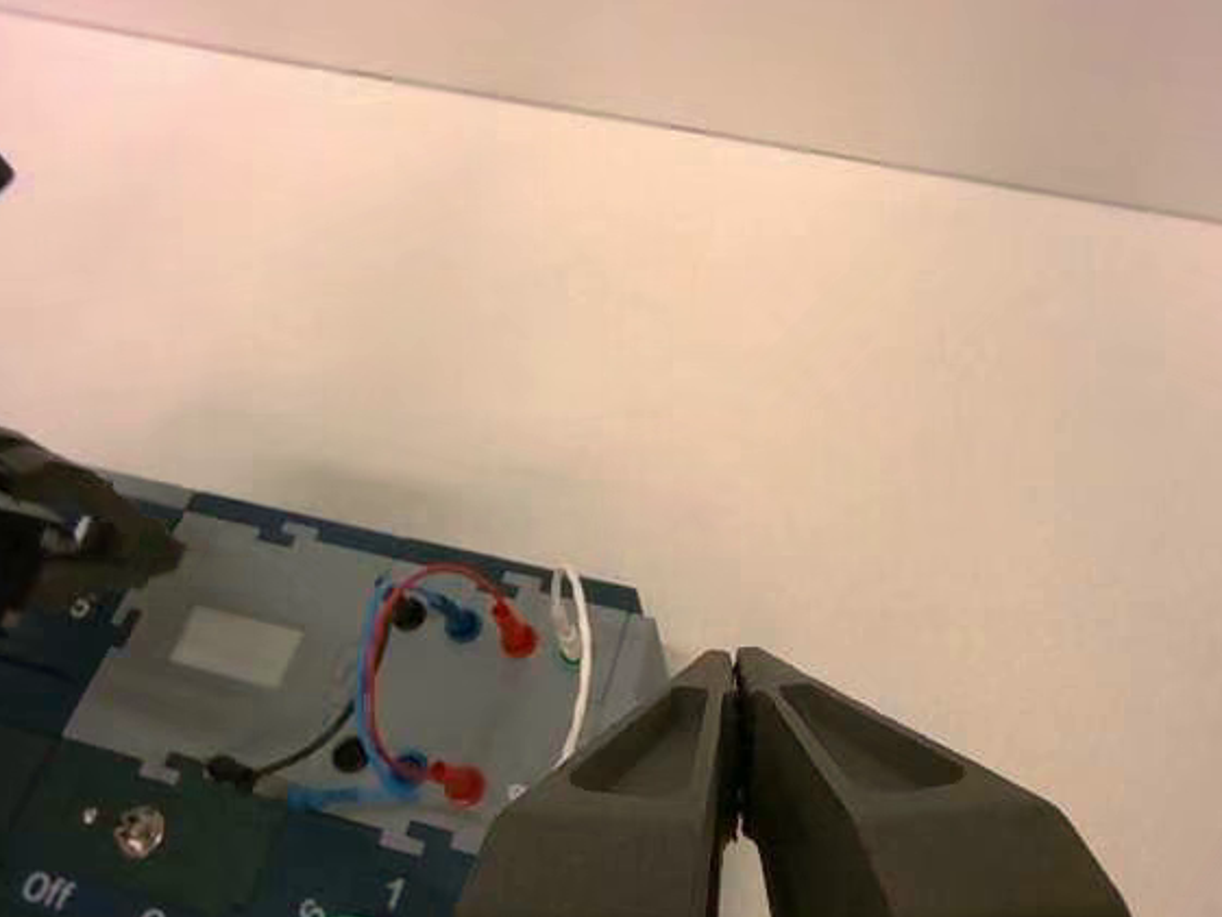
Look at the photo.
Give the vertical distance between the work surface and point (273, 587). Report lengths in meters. 0.087 m.
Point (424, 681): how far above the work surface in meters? 0.087 m.
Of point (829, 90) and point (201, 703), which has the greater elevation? Point (201, 703).
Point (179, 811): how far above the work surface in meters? 0.087 m.
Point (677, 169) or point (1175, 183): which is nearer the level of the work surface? Point (677, 169).
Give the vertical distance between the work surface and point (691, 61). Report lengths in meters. 0.050 m.
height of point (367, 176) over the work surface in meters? 0.000 m.
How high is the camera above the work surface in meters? 0.417 m.
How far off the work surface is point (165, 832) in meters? 0.087 m.
